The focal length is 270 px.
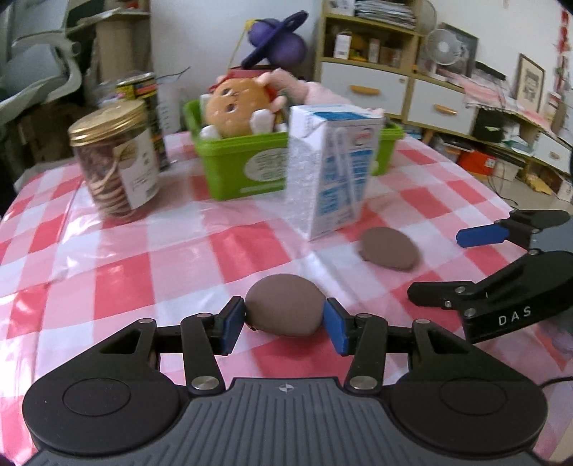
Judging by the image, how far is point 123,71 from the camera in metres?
0.92

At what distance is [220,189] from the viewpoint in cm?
25.3

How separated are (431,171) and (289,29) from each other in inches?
35.35

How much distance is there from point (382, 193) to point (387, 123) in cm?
9.9

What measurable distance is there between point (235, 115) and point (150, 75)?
0.455 ft

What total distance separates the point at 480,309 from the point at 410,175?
270mm

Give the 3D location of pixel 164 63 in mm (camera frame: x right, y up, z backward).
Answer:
(-603, 886, -1011)

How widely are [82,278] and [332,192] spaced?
0.733 feet

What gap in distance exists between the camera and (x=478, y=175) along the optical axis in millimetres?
1107

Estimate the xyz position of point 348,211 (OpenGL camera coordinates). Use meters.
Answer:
(0.056, 0.027, -0.231)

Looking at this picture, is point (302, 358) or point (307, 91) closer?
point (302, 358)

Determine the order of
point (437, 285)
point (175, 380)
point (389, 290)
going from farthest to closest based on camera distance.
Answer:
point (389, 290), point (437, 285), point (175, 380)

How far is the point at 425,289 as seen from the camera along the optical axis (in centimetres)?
16.4

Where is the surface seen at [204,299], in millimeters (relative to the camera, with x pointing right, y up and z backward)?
(-57, -40, -179)

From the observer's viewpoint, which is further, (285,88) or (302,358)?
(285,88)

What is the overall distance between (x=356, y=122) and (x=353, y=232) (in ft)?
0.33

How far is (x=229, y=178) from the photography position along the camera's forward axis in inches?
9.79

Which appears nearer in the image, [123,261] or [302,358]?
[302,358]

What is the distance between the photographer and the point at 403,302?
0.590ft

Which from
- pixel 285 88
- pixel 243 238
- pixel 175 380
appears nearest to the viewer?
pixel 175 380

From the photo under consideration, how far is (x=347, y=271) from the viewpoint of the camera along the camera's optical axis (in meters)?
0.20

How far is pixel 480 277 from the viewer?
0.20 m

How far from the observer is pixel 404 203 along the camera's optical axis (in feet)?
0.92
